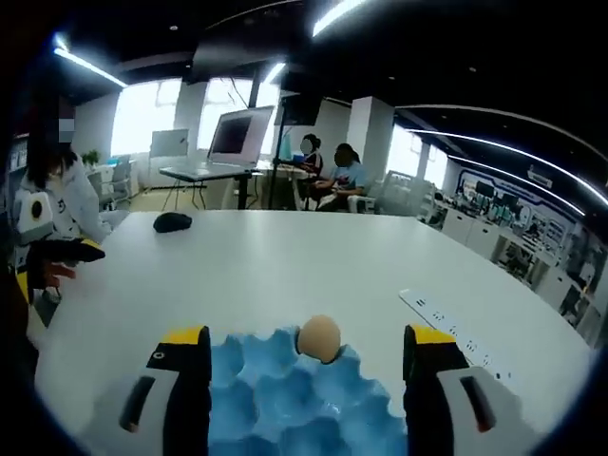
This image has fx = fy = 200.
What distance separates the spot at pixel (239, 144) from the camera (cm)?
approx. 67.7 cm
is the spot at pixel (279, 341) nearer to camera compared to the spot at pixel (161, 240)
yes
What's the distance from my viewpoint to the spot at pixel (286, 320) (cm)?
approx. 23.2 cm
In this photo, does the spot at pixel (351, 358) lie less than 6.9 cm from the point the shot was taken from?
no
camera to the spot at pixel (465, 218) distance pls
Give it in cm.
approx. 184.6 cm
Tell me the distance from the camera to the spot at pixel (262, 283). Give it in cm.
approx. 29.3 cm
